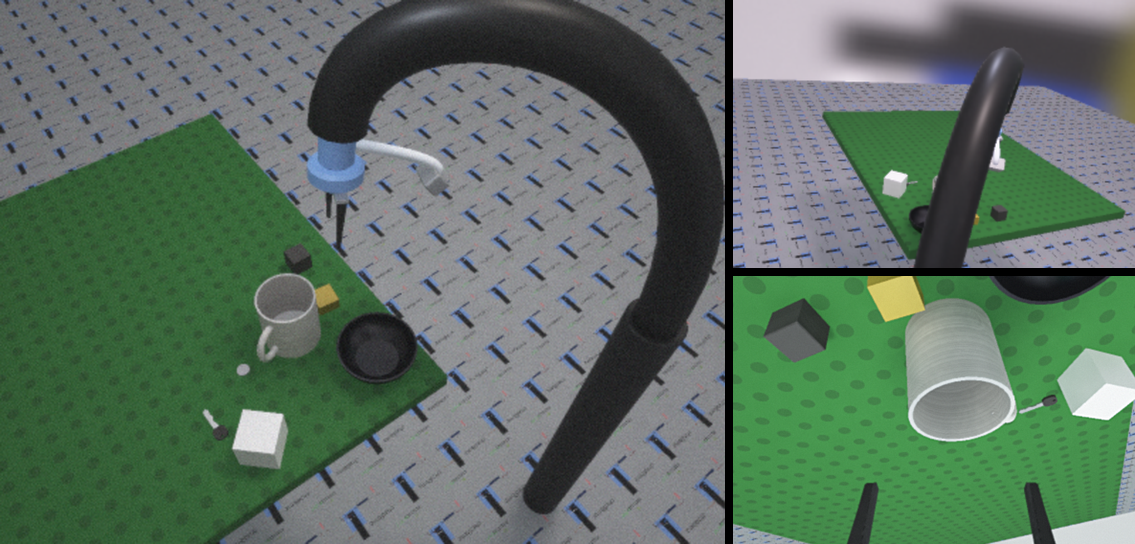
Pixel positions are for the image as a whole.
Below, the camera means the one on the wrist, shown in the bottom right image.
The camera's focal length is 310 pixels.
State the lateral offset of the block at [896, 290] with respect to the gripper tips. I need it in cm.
4.2 cm to the left
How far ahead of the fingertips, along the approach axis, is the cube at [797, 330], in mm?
144 mm
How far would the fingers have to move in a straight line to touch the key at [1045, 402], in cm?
31.2 cm
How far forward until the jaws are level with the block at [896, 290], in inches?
6.4 in
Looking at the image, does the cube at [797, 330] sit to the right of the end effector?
no
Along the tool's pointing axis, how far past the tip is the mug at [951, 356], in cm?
11.9 cm
